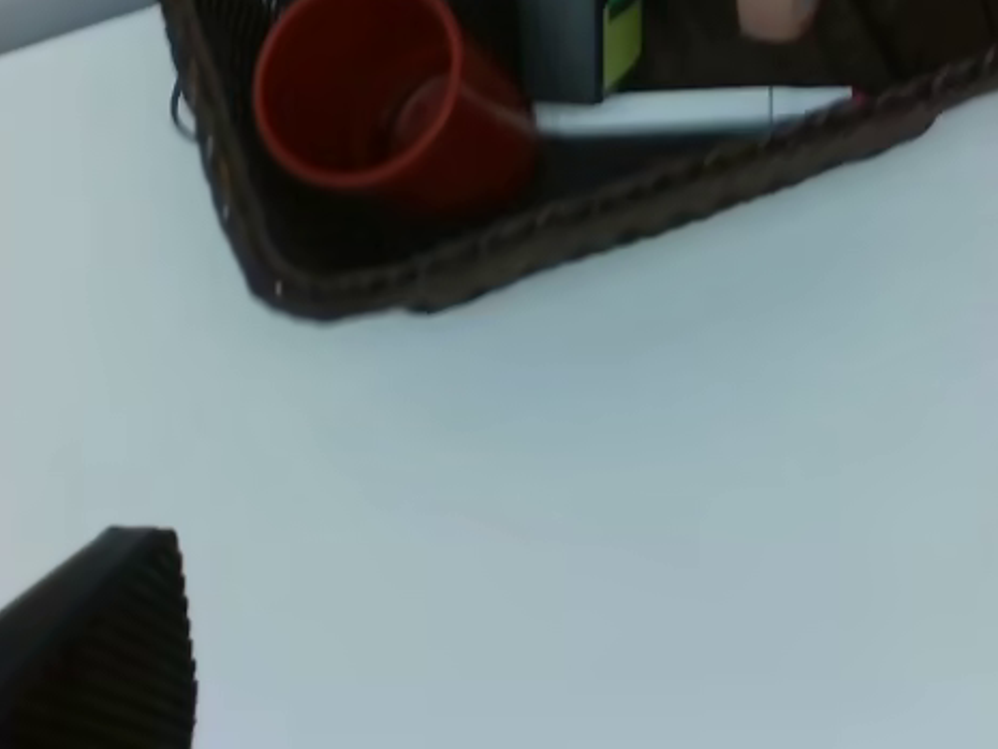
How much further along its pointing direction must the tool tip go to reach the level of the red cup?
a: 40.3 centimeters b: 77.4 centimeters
a
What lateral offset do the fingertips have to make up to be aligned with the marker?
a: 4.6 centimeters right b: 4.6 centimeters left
a
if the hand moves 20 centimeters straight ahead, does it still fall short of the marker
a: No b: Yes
b
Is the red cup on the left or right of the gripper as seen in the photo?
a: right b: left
b
